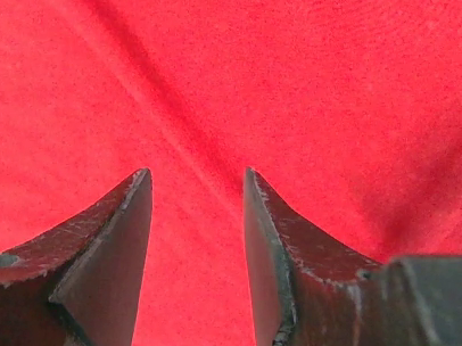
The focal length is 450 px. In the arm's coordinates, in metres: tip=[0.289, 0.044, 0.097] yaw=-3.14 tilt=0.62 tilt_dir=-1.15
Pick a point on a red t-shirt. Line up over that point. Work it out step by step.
Red t-shirt: at (340, 25)
Where the gripper would land: (250, 111)
Error right in the image ≈ 0.040 m
Error up in the image ≈ 0.044 m
Image right, in the arm's axes = (cos(yaw), sin(yaw)) = (cos(-3.14), sin(-3.14)) = (-1.000, -0.002)
Image up, in the arm's axes = (-sin(yaw), cos(yaw)) = (0.002, -1.000)
Move = error right × image right + error up × image up = 0.040 × (-1.000, -0.002) + 0.044 × (0.002, -1.000) = (-0.040, -0.044) m
Goal = tip + move = (0.289, 0.044) + (-0.040, -0.044) = (0.249, 0.000) m
Distance to move = √((-0.040)² + (-0.044)²) = 0.059 m
Lined up before the move (within 0.02 m)? 0.059 ≥ 0.02, so no
